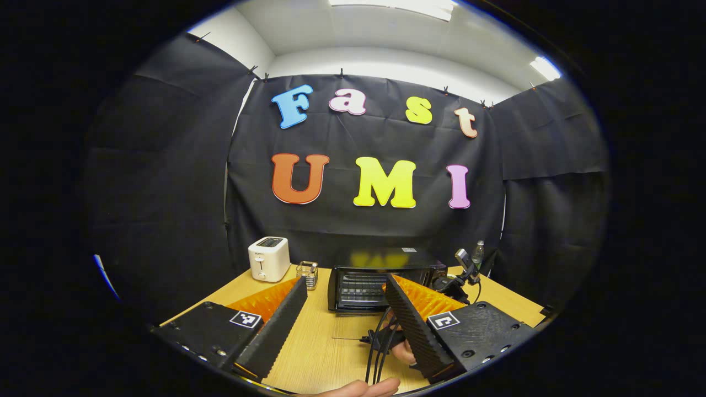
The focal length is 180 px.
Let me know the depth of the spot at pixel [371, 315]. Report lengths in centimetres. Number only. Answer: 39.8
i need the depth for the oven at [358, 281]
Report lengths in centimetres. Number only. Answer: 54.1
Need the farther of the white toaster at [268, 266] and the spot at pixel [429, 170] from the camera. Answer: spot at pixel [429, 170]
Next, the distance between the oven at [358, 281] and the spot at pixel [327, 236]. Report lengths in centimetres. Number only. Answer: 33.9
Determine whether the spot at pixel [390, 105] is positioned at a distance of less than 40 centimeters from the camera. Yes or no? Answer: no
